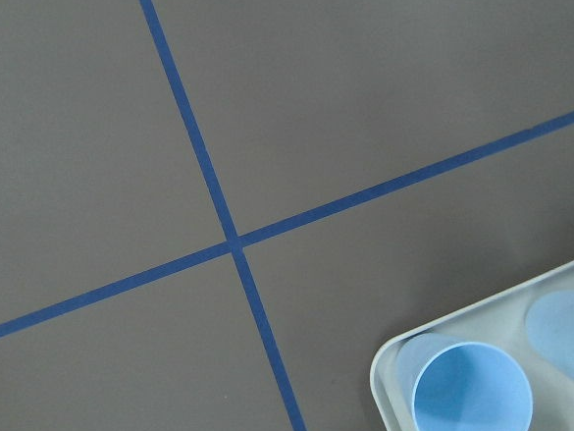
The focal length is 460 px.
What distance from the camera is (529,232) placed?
381 millimetres

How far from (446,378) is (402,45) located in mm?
276

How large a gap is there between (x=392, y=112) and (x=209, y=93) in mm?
155

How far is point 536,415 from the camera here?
37.1 centimetres

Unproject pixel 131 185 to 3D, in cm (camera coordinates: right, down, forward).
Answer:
(-12.9, -2.5, 37.6)

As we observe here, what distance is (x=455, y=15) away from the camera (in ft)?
1.287

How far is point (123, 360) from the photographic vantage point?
36.6 centimetres

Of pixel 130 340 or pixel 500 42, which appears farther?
pixel 500 42

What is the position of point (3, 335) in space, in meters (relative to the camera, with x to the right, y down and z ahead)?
(-0.230, 0.097, 0.365)

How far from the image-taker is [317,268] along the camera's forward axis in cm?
37.5

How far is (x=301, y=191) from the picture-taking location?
37.9 centimetres

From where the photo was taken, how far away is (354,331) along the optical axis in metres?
0.373

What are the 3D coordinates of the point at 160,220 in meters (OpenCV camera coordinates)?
(-0.104, 0.004, 0.374)

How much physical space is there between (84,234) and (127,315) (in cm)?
7.5

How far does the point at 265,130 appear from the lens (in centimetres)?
38.2

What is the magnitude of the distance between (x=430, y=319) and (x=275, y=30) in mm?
274

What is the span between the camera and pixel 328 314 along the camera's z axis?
0.373m

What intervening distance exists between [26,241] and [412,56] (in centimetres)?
35.8

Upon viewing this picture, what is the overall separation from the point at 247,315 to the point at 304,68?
0.696 ft
